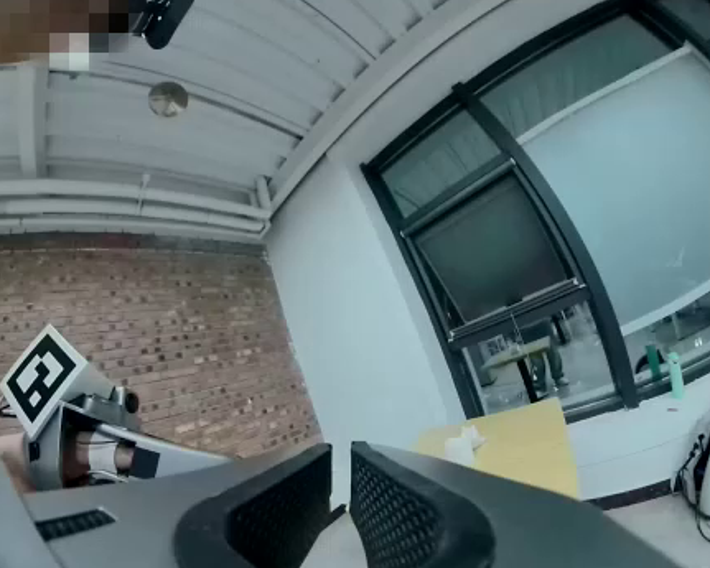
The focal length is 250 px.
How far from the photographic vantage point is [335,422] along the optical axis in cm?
177.5

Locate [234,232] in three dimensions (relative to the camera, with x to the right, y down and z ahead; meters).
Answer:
(-1.050, -0.471, 2.063)

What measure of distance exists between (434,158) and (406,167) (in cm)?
24.2

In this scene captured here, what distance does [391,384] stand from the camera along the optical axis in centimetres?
146.6

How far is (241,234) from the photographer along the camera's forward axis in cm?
211.7

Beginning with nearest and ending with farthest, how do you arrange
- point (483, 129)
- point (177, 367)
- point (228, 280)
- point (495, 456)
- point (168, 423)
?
point (495, 456)
point (168, 423)
point (177, 367)
point (483, 129)
point (228, 280)

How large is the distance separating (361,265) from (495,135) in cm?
118.7

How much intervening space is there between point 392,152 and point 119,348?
2.409 meters

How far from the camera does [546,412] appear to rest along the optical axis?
0.681 m

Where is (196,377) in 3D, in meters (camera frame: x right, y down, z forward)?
(-1.082, 0.620, 1.434)

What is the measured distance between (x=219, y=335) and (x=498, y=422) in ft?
5.996

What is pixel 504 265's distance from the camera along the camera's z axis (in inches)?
59.19

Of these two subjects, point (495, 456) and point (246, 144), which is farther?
point (246, 144)

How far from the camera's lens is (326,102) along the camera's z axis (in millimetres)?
1708

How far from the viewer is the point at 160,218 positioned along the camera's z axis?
154.4 centimetres

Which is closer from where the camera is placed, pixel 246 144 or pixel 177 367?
pixel 177 367

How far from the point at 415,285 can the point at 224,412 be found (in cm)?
158.2

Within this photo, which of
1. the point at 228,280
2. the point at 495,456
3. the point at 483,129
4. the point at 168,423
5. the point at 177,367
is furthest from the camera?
the point at 228,280

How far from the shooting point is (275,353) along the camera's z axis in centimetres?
197.6

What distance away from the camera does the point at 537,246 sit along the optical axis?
54.03 inches

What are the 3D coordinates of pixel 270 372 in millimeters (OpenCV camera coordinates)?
(-678, 710, 1852)

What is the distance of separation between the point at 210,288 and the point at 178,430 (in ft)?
3.563

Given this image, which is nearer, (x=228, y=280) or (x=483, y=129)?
(x=483, y=129)
